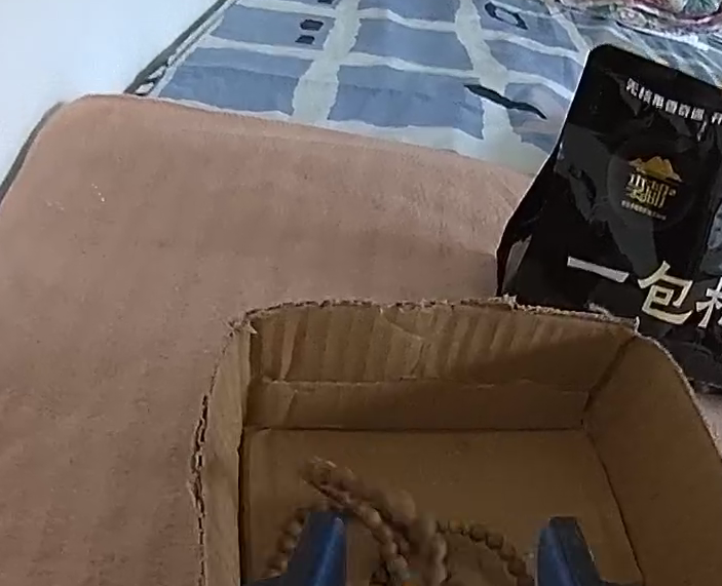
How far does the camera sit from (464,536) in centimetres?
22.1

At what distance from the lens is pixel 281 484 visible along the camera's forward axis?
22.6cm

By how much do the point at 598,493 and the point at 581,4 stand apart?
2.945ft

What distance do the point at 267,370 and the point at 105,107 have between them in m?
0.253

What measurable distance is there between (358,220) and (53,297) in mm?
172

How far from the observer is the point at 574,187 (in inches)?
10.32

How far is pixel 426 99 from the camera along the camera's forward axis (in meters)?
0.524

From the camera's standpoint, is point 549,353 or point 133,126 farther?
point 133,126

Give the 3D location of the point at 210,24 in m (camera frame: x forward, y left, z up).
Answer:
(0.623, 0.165, 0.288)

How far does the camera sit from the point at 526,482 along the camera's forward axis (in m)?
0.244

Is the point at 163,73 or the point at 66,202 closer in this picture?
the point at 66,202

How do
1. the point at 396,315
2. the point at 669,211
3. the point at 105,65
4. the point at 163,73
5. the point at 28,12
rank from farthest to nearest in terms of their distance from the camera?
the point at 163,73 > the point at 105,65 > the point at 28,12 > the point at 669,211 > the point at 396,315

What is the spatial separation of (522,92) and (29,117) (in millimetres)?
429

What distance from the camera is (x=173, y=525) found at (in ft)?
0.696

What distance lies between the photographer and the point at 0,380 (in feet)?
0.802

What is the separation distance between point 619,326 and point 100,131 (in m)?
0.318

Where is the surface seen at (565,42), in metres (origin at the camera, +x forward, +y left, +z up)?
(0.746, -0.252, 0.331)

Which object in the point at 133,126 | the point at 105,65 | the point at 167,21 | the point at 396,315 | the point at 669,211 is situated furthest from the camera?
the point at 167,21

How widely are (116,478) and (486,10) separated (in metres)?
0.765

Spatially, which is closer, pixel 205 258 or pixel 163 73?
pixel 205 258

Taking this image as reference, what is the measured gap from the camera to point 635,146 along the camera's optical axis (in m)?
0.255

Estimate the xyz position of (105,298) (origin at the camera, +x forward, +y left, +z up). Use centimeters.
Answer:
(28.9, 12.3, 0.0)

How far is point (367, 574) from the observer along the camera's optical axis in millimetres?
204
